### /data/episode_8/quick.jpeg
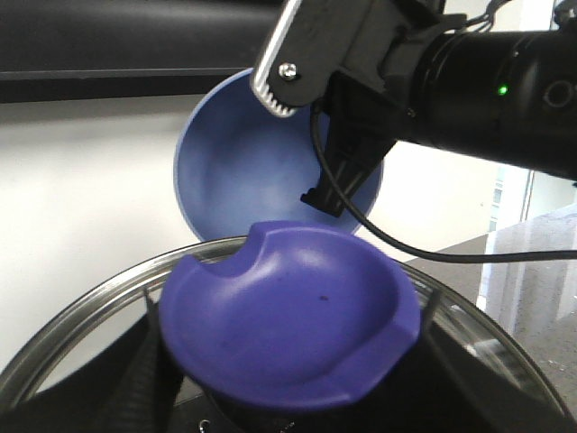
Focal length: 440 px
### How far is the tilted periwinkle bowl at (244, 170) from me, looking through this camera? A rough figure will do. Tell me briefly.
Maybe 34 cm.

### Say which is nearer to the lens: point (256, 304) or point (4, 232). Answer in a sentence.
Point (256, 304) is nearer the lens.

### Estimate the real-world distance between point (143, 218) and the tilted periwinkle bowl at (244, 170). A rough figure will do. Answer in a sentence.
The distance is about 20 cm.

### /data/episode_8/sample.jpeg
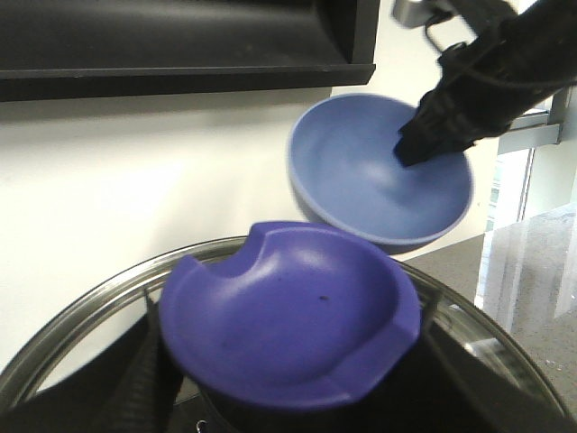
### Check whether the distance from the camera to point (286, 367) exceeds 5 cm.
Yes

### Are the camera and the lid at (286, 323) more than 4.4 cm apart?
Yes

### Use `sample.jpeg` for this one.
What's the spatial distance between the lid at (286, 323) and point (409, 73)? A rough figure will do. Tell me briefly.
Roughly 59 cm in a straight line.

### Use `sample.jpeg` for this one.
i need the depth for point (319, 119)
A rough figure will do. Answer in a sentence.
It's roughly 36 cm from the lens.

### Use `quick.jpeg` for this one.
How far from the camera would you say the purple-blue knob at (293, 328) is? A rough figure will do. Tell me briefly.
10 cm from the camera.

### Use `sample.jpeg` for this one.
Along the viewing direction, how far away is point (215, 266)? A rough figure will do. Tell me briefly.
11 cm, roughly.

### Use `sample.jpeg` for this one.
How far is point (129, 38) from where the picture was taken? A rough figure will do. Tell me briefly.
Maybe 39 cm.

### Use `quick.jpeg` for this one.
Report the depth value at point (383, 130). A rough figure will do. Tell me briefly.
Roughly 23 cm from the viewpoint.

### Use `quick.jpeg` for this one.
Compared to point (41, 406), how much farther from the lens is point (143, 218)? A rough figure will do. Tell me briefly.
About 43 cm.

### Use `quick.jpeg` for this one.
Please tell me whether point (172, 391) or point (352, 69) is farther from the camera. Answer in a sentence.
It's point (352, 69).

